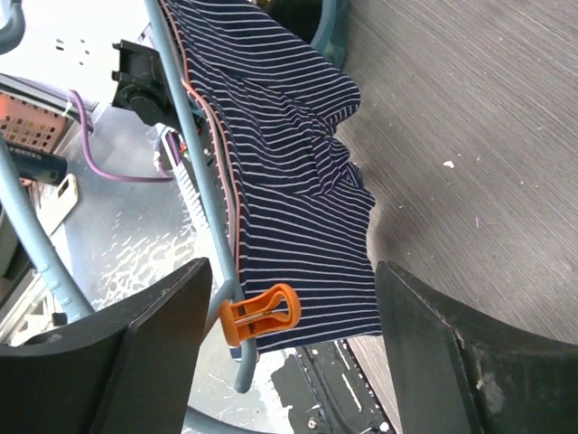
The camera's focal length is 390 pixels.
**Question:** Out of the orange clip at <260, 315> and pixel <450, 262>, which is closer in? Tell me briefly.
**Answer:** The orange clip at <260, 315> sits closer.

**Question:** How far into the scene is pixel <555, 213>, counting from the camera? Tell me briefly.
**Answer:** I'd say 32.1 centimeters.

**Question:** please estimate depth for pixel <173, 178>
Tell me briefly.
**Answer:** 64.6 centimeters, roughly.

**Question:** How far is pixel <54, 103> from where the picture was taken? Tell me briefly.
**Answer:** Around 86.0 centimeters.

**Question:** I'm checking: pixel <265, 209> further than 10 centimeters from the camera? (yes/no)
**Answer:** Yes

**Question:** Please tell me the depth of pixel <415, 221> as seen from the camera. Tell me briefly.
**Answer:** 39.2 centimeters.

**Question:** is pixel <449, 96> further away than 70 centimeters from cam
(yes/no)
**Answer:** No

